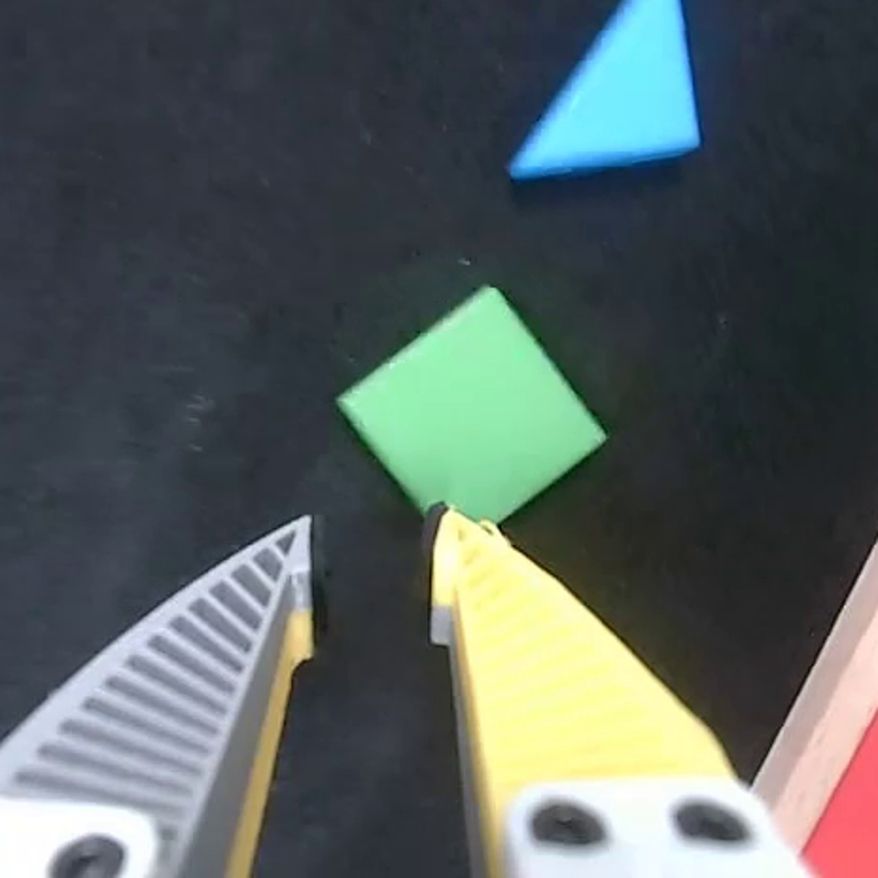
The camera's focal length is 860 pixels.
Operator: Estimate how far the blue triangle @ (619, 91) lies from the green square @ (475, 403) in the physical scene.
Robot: Measured in 3D, the distance from the green square @ (475, 403) to the blue triangle @ (619, 91) is 0.062 m.
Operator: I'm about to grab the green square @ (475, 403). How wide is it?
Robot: A grasp on the green square @ (475, 403) requires a jaw opening of about 0.035 m.
